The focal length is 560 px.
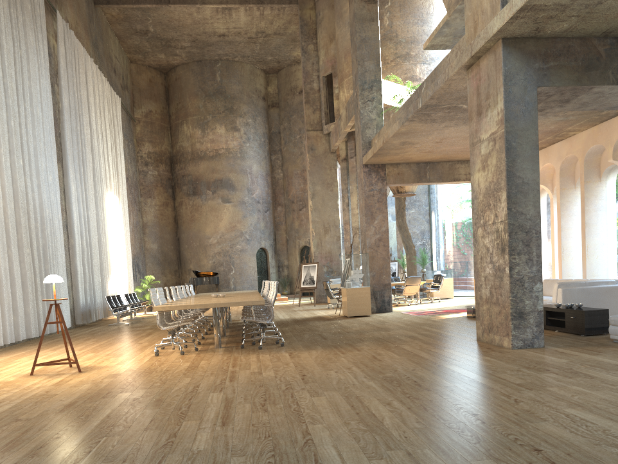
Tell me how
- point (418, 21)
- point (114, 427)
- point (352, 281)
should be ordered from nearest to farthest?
1. point (114, 427)
2. point (418, 21)
3. point (352, 281)

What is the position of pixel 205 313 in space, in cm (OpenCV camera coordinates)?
(-353, 277, 1914)

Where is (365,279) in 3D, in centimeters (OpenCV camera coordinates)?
(494, 415, 4955)

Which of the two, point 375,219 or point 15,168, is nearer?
point 15,168

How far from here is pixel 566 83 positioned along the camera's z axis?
290 inches

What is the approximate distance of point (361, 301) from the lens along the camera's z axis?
1369cm

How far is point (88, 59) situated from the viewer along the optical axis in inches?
763

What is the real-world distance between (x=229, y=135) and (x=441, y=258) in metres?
13.6

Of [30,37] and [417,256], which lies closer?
[30,37]

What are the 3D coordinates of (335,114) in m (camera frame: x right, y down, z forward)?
(0.97, -4.23, 21.39)

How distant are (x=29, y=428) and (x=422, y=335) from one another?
246 inches

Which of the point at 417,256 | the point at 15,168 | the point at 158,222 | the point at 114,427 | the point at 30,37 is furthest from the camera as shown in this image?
the point at 158,222

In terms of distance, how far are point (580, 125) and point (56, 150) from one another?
1256 cm

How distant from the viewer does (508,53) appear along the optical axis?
288 inches

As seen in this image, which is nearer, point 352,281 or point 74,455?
point 74,455

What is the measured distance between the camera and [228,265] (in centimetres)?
2761

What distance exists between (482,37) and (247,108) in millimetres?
22169

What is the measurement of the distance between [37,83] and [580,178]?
41.8ft

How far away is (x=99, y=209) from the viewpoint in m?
18.9

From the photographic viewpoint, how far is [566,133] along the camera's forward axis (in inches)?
501

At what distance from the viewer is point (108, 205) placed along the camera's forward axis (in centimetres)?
2015

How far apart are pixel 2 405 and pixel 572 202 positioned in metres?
12.5

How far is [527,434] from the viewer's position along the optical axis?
341 cm
